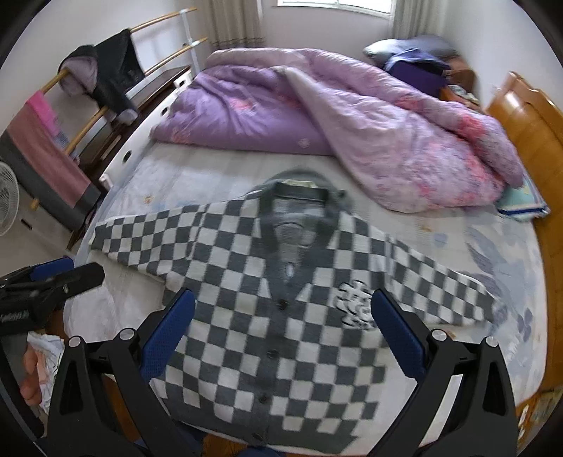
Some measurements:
Which one is closer to the lens, point x=337, y=342 or the bed at x=141, y=197, in this image?
A: point x=337, y=342
B: the bed at x=141, y=197
A
Verify: point x=284, y=368 has smaller depth from the camera than the crumpled purple quilt at x=334, y=116.
A: Yes
B: No
A
Along the viewing direction, how far away is point x=319, y=290?
A: 0.498 meters
B: 0.760 meters
A
What's the distance to point x=176, y=111 from the camera position?
A: 0.825 meters
B: 1.764 meters
A
distance camera point x=337, y=285
A: 0.269 meters
B: 0.501 meters
B
